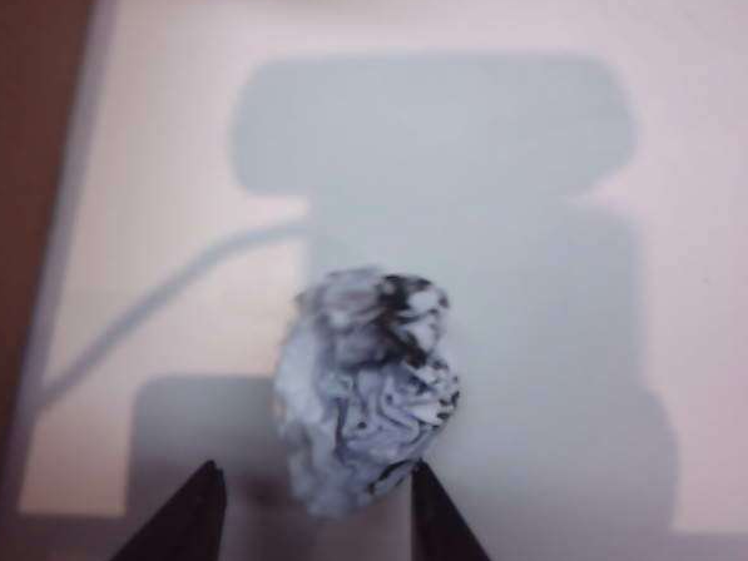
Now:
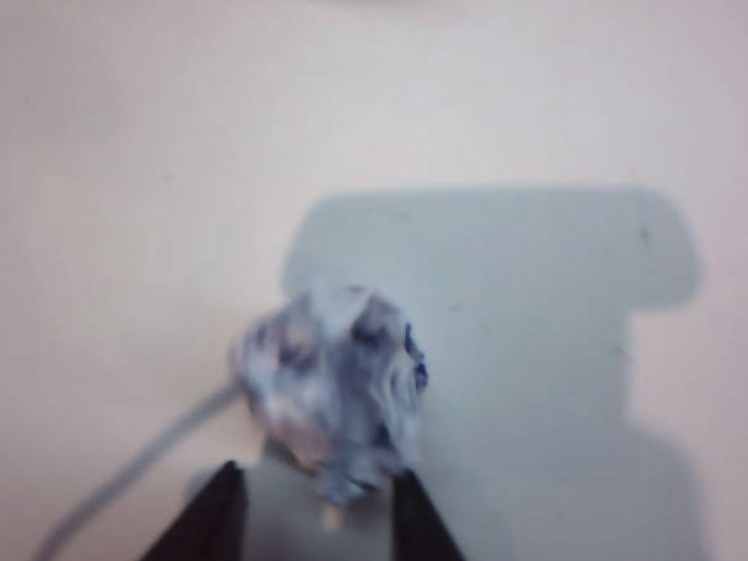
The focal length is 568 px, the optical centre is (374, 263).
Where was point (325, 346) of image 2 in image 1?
moved
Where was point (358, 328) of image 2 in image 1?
moved
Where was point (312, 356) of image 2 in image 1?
moved
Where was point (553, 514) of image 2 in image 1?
out of view
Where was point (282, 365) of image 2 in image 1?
moved
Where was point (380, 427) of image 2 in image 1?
moved
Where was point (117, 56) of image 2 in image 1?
out of view
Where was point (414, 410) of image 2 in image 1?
moved
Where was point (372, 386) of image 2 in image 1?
moved
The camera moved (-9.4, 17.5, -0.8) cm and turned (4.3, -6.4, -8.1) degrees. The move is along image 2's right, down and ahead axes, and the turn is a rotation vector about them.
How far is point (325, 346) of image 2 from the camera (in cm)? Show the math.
In image 1: it moved, so can't triangulate
Depth ≈ 9.1 cm
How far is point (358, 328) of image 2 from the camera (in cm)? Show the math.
In image 1: it moved, so can't triangulate
Depth ≈ 9.3 cm
